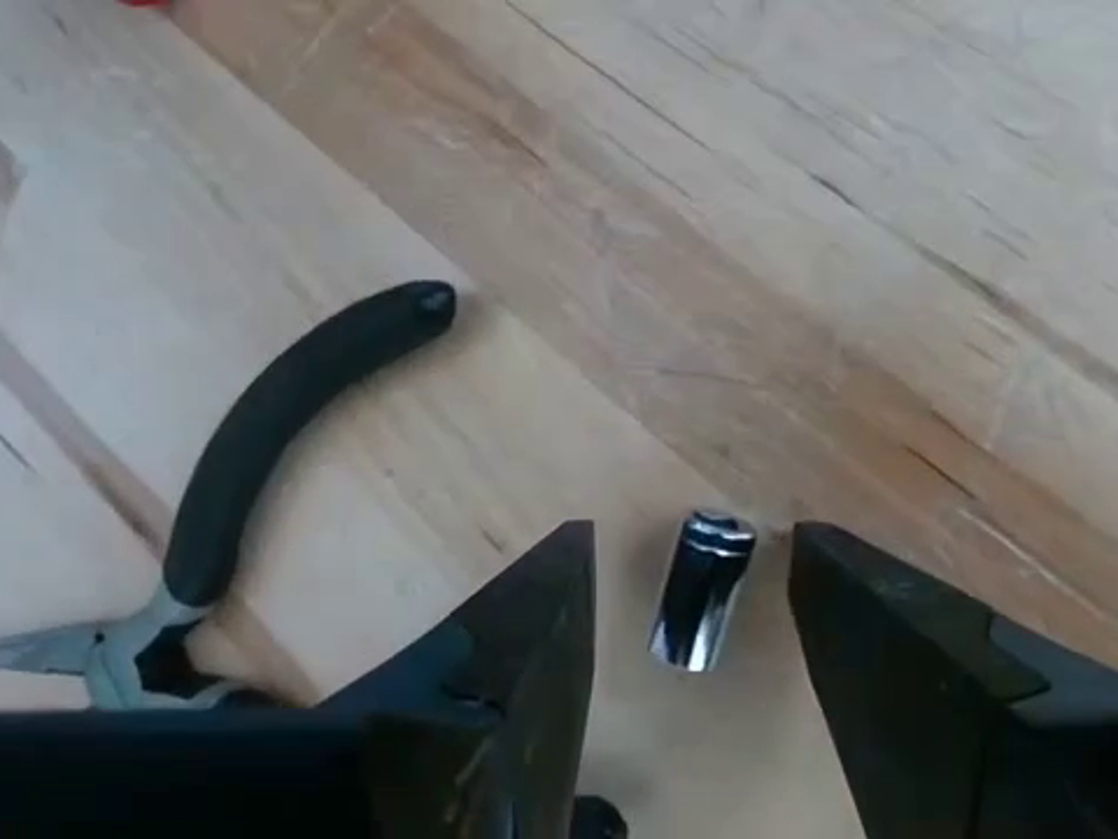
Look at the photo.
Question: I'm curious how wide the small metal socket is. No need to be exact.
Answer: 1 cm

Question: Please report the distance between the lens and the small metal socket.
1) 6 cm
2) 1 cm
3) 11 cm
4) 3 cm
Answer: 3

